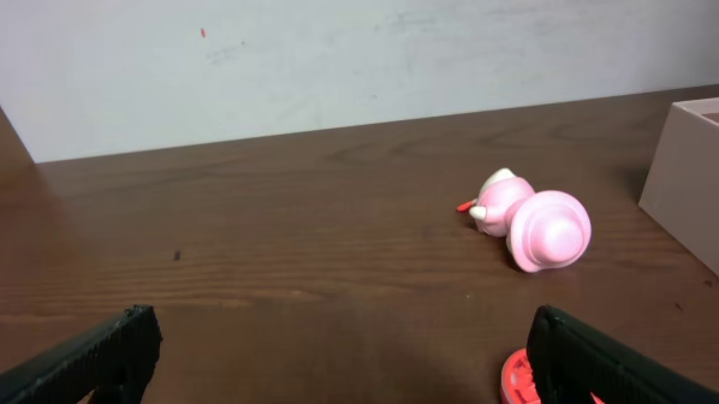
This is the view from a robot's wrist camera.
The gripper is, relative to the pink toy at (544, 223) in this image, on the left.
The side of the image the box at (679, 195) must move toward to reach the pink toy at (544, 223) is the left.
